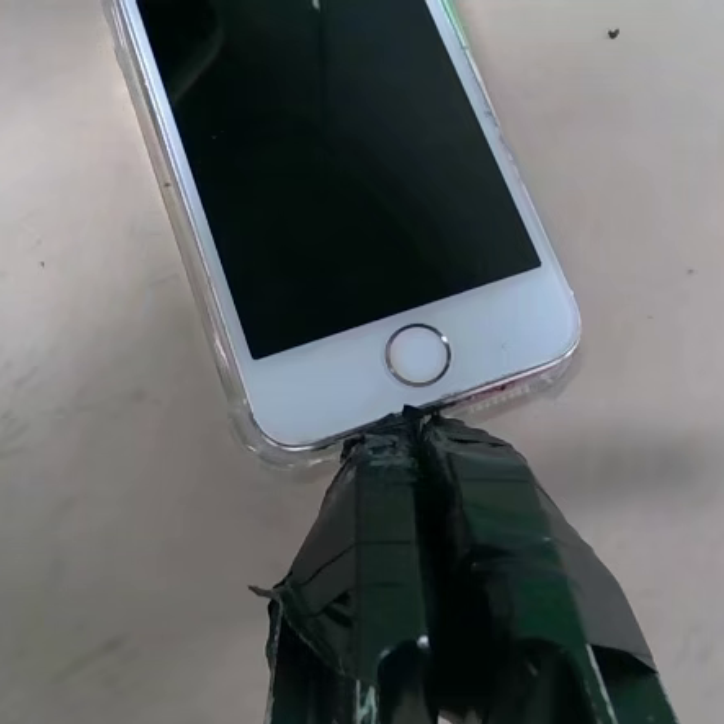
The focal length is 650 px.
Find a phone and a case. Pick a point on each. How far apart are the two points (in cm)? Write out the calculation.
Phone: pixel (375, 268), depth ≈ 10.8 cm
Case: pixel (126, 28), depth ≈ 11.6 cm
Offset in the image plane ≈ 6.3 cm
Depth offset = 11.6 - 10.8 = 0.8 cm
Straight-line distance = sqrt(offset in the image plane^2 + depth offset^2) = sqrt(6.3^2 + 0.8^2) = 6.4 cm
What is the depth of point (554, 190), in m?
0.121
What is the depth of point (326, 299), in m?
0.107
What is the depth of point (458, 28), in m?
0.124
